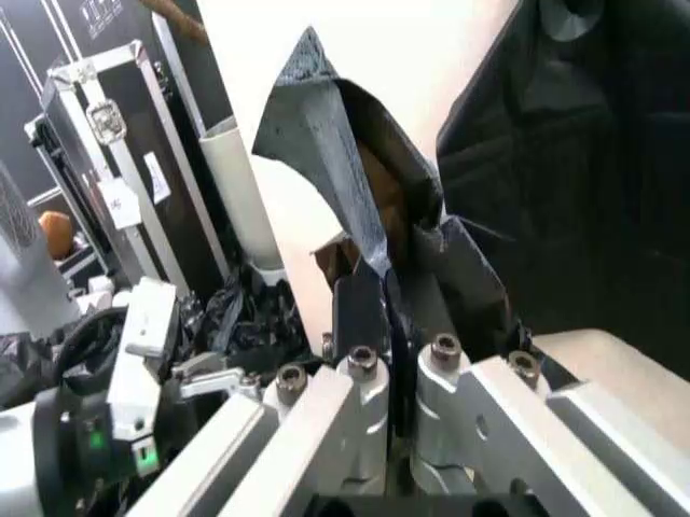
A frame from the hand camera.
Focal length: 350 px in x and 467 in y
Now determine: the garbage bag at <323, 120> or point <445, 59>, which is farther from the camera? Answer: point <445, 59>
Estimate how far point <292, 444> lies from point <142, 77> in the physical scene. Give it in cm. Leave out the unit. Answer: 115
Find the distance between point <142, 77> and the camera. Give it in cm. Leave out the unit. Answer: 98
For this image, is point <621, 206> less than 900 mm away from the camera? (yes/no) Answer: yes
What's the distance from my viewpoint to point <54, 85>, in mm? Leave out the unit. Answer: 850
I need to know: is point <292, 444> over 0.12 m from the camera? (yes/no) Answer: no
